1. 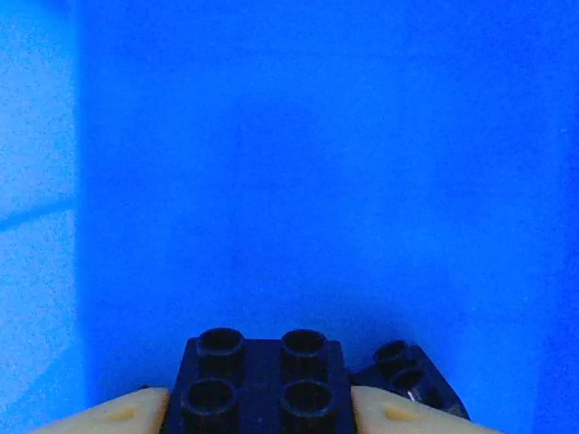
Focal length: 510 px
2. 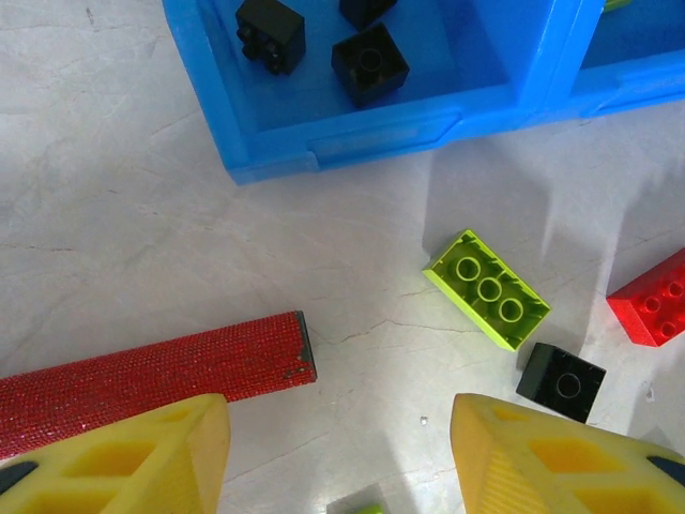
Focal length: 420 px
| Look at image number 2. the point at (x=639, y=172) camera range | 256 mm |
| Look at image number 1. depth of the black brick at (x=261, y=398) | 84 mm |
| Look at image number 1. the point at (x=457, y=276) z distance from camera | 136 mm |
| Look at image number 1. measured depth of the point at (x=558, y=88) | 129 mm |
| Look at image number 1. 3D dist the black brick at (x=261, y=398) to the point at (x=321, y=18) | 88 mm |
